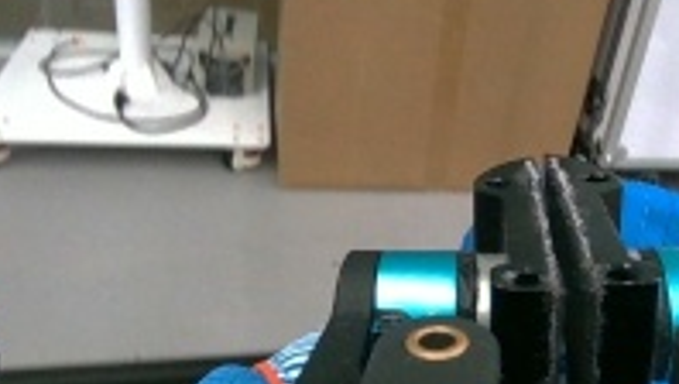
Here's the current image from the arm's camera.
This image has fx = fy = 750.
[request] Which sits further from the lens, the spot at pixel (540, 310) or the spot at pixel (252, 180)? Tell me briefly.
[reply] The spot at pixel (252, 180) sits farther back.
[request] Depth to the spot at pixel (409, 132), please. Tell me briefly.
[reply] I'd say 5.8ft.
[request] Pick the farther one: the spot at pixel (231, 156) or the spot at pixel (488, 15). Tell me briefly.
[reply] I'd go with the spot at pixel (231, 156).
[request] Say whether the spot at pixel (241, 8) sits closer to the lens than the spot at pixel (97, 166) does. True or false?
[reply] false
